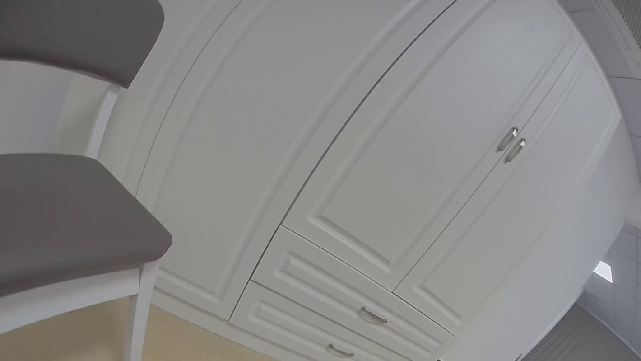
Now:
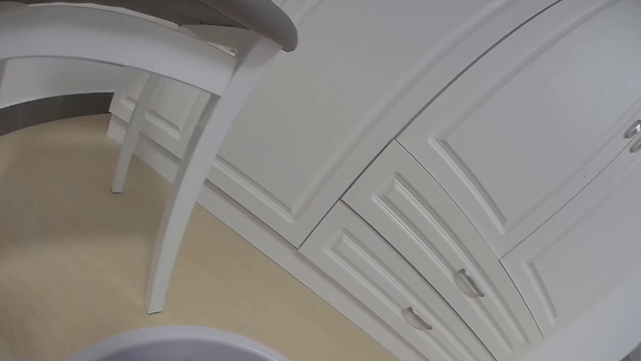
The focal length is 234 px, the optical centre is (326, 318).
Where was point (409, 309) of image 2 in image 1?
[330, 345]
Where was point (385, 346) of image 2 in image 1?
out of view
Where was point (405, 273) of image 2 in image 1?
[317, 321]
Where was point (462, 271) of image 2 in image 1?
[362, 309]
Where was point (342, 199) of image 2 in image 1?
[252, 279]
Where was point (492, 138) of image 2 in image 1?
[362, 201]
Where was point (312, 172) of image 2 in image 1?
[223, 263]
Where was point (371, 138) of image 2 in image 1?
[262, 228]
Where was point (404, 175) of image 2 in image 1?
[295, 251]
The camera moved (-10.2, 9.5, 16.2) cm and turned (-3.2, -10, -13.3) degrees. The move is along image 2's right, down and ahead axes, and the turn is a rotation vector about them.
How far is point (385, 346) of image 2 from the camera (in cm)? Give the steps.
Match in image 1: out of view, so can't triangulate
Depth by eye ≈ 78.3 cm
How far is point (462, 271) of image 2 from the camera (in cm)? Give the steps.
Match in image 1: (362, 309)
Lens distortion: too large to triangulate
Depth by eye ≈ 55.5 cm
